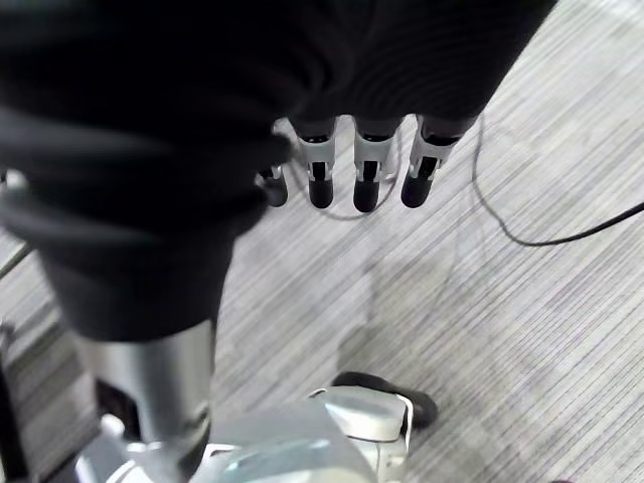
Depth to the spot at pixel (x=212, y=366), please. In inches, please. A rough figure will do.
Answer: roughly 3 inches
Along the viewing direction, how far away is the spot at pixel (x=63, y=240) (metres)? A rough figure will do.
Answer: roughly 0.05 metres
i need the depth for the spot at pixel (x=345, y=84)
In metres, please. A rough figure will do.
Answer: roughly 0.07 metres
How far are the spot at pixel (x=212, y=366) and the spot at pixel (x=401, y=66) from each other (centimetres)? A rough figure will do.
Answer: roughly 9 centimetres
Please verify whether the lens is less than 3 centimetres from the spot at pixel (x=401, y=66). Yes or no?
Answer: no
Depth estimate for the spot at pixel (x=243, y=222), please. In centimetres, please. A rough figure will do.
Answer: roughly 6 centimetres
